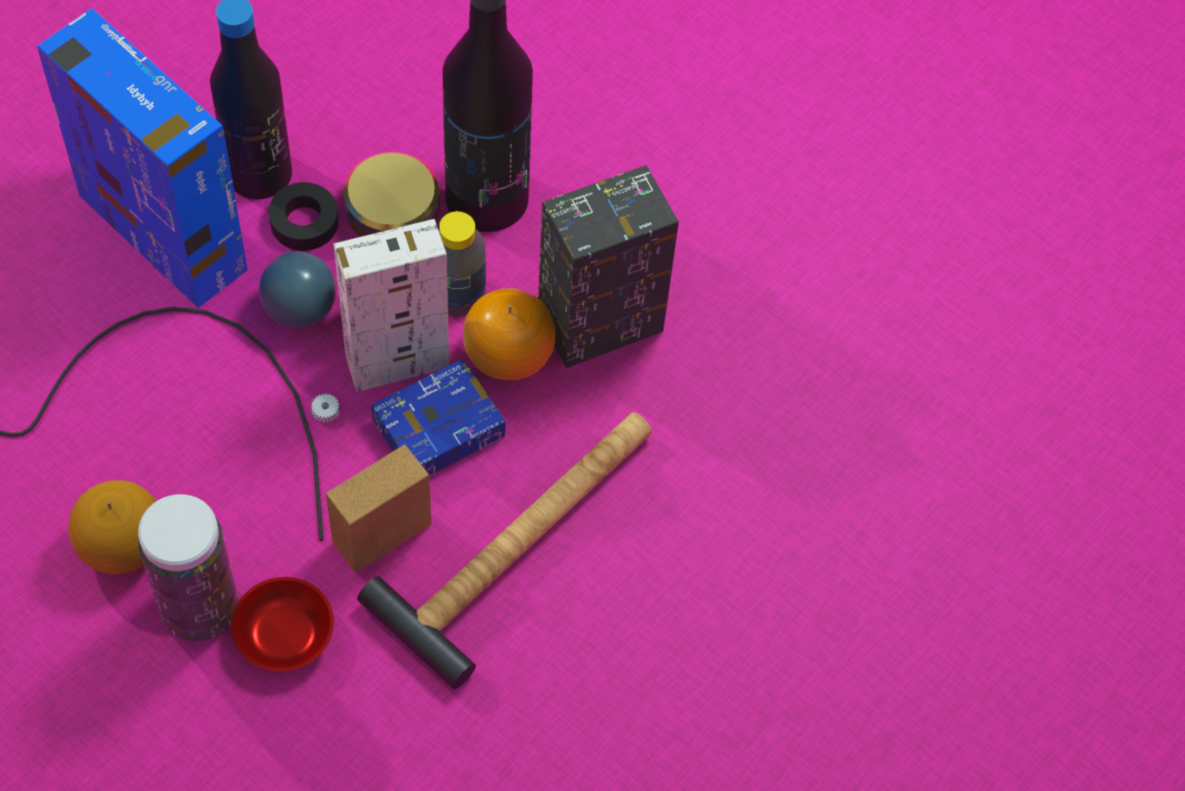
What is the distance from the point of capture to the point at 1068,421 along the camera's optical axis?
1.91 meters

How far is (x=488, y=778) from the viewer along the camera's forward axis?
5.673 ft

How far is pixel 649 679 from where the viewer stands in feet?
5.83

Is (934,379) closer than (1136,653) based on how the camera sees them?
No

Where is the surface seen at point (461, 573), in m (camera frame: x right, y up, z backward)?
(-0.107, -0.146, -1.788)

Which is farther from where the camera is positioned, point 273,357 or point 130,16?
point 130,16

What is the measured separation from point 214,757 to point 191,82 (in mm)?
663

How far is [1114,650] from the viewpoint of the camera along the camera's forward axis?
1806 mm

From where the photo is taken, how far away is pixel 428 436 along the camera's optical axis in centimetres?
184.2

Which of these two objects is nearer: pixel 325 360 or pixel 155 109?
pixel 155 109

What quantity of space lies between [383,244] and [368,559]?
0.26 meters

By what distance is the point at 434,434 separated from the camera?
1.84 m

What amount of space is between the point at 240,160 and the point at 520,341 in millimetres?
310

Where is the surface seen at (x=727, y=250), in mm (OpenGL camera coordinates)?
(122, 131, -1980)

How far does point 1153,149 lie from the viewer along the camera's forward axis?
2056 millimetres

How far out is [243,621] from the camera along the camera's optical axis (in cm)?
177.1

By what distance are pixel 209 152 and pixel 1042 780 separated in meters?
0.84

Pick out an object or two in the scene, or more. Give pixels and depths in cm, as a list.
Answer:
- box [393, 304]: 178.7 cm
